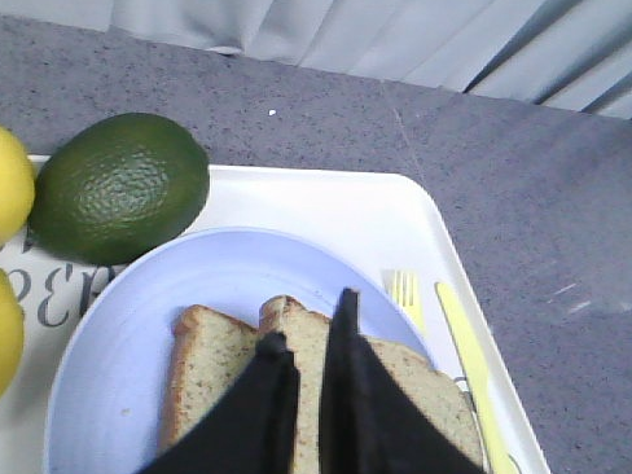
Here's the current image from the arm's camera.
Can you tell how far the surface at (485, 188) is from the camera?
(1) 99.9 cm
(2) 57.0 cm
(2) 57.0 cm
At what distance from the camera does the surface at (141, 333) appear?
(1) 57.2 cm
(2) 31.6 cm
(2) 31.6 cm
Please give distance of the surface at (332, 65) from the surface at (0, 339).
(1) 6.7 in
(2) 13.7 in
(2) 13.7 in
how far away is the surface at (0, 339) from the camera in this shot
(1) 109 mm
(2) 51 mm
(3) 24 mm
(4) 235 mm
(4) 235 mm
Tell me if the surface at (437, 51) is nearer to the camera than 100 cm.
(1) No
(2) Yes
(2) Yes
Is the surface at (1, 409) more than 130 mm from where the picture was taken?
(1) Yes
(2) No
(1) Yes
